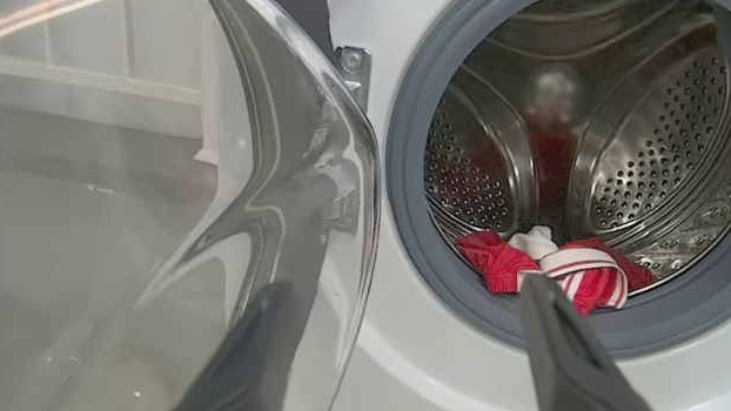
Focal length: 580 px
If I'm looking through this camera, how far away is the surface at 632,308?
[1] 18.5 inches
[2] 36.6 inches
1
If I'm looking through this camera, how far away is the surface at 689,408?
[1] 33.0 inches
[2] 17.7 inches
2
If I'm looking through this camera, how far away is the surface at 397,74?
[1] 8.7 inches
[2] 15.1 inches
2
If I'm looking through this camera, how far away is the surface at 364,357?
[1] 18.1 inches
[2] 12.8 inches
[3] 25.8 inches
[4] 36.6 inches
1
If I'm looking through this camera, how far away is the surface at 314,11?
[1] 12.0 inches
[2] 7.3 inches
1
